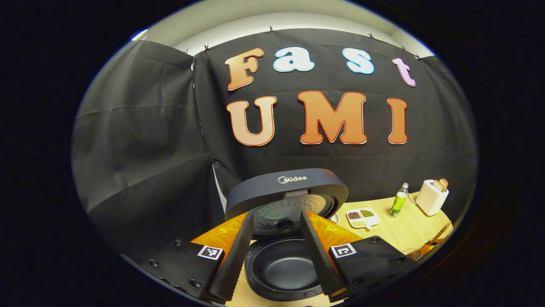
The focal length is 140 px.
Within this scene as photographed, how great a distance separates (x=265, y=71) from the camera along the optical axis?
26.41 inches

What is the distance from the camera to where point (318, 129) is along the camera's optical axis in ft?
2.103

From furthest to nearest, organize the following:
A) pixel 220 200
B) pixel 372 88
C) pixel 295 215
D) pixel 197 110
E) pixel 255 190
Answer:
pixel 220 200 > pixel 197 110 > pixel 372 88 > pixel 295 215 > pixel 255 190

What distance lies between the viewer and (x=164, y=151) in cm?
55.9

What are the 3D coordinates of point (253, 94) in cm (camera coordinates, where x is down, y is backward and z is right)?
(-40.9, -72.6, -11.3)

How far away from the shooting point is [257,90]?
0.712m

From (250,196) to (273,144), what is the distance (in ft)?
1.984

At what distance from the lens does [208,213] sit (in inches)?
34.30

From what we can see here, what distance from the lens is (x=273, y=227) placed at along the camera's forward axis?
282 millimetres

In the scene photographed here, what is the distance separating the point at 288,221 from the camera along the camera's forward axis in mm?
273

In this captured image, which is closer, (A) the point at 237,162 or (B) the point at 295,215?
(B) the point at 295,215

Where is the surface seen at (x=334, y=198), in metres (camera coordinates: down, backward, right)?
(0.082, -0.198, 0.102)

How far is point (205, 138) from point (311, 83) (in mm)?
819

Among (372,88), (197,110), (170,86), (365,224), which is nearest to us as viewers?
(365,224)

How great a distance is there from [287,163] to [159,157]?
0.704 metres

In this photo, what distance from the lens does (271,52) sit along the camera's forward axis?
2.052ft

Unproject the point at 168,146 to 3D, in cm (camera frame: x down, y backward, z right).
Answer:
(-5.3, -58.7, -57.6)

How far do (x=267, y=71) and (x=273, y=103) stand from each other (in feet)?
0.799

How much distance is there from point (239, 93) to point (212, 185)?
77.2 cm

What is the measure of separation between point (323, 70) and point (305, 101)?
240 millimetres

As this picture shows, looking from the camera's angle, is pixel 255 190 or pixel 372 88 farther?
pixel 372 88

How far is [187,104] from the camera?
0.753m

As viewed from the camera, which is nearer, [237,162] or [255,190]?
[255,190]
